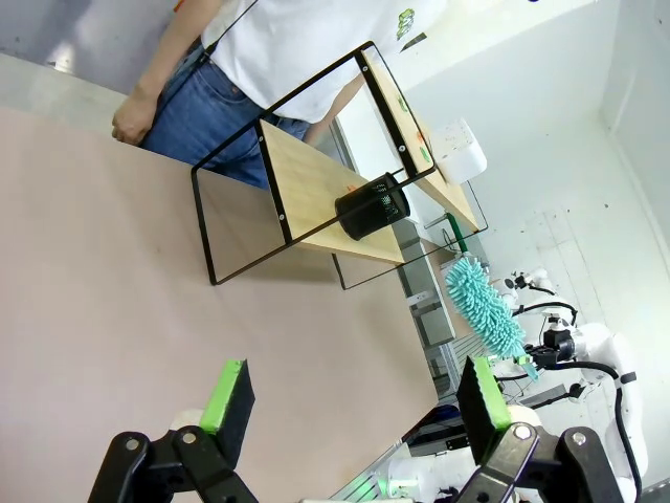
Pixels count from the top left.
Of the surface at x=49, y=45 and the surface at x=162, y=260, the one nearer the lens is the surface at x=162, y=260.
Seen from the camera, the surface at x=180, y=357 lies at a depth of 17.7 inches.
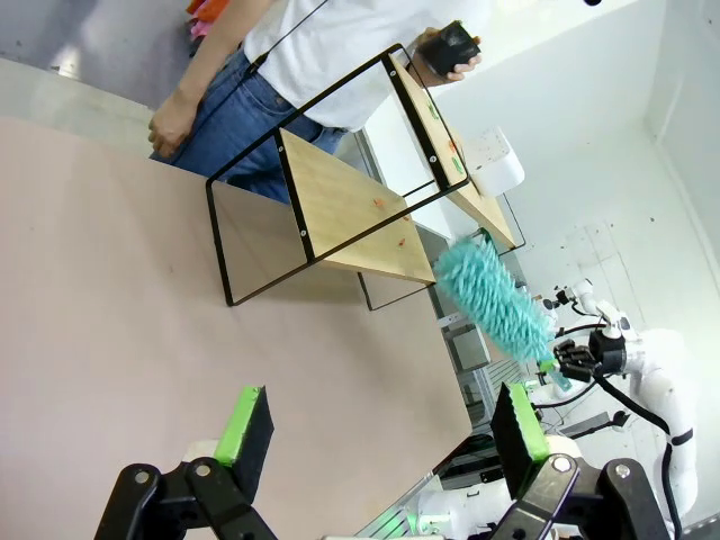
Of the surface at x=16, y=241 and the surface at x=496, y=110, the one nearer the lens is the surface at x=16, y=241.
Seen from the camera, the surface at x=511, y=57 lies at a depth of 83.6 inches.
